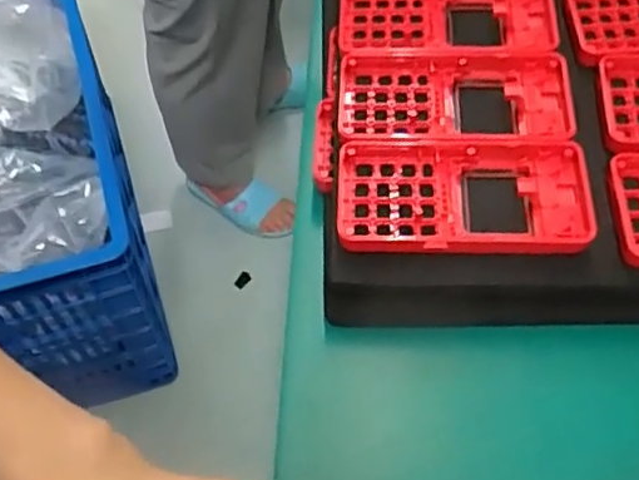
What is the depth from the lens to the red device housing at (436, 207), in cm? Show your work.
Edges: (336, 197), (592, 198)
Real size parallel to the image plane ≈ 12.9 cm
Size in pixels = √((592 − 336)² + (198 − 197)²) = 256 px
Focal length ≈ 710 px
Distance = focal length × real size ÷ size in pixels = 710 × 12.9 ÷ 256 = 35.8 cm
